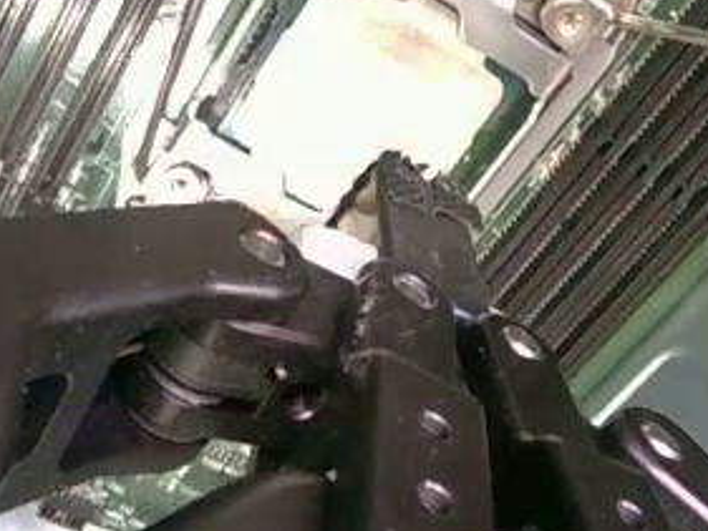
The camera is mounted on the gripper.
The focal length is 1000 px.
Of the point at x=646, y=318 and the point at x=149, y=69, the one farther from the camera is the point at x=646, y=318.
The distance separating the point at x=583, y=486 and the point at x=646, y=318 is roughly 5.8 inches.
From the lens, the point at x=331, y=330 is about 4.5 inches away.
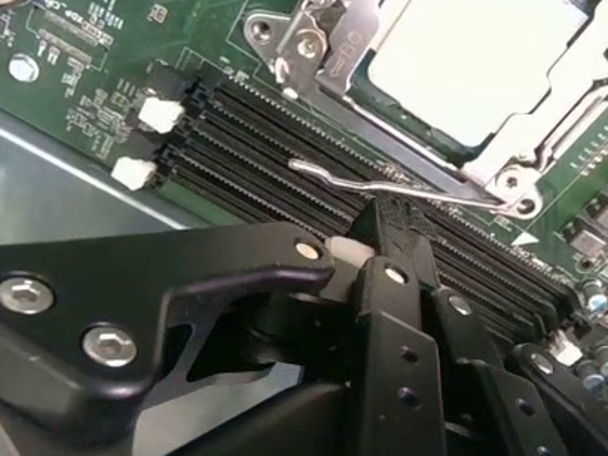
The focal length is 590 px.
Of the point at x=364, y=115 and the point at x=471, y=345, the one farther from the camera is the point at x=364, y=115.
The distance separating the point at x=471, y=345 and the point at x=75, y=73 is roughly 5.3 inches.
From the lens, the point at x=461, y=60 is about 6.0 inches away.
